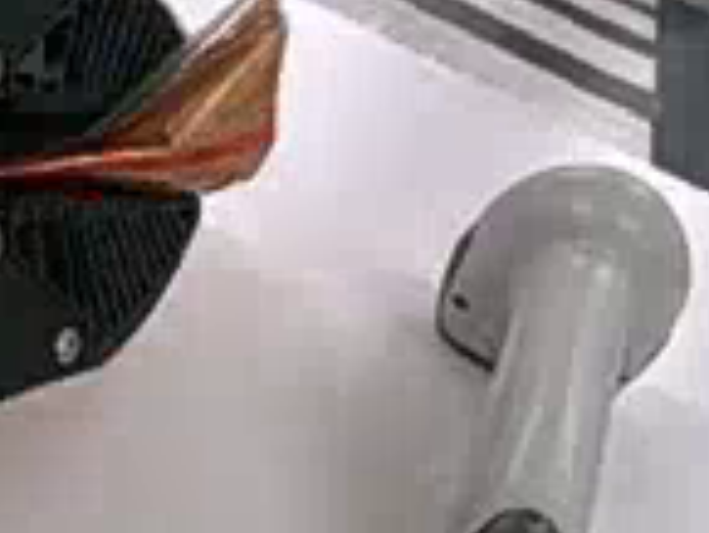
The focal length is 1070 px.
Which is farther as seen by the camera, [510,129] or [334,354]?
[510,129]

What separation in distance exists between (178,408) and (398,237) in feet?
0.475

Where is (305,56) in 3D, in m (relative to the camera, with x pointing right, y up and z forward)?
(-0.023, 0.104, 0.527)

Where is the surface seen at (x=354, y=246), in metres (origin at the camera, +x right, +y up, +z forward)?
(0.001, 0.008, 0.389)

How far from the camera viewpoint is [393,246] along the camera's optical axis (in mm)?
399

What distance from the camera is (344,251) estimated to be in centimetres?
38.4

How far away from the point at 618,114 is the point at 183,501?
134.07 inches

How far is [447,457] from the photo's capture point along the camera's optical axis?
12.07 inches

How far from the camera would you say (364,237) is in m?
0.399

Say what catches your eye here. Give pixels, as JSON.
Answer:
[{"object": "scanner", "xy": [554, 349]}]

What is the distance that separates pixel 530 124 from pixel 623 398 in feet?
0.768

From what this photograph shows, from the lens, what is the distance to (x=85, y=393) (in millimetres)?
278

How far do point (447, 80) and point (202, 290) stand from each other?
28.4 cm

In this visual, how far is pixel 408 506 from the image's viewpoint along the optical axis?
283mm

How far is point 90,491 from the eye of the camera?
0.253m

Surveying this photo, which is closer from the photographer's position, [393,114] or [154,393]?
[154,393]

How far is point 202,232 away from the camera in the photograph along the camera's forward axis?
35.9 centimetres
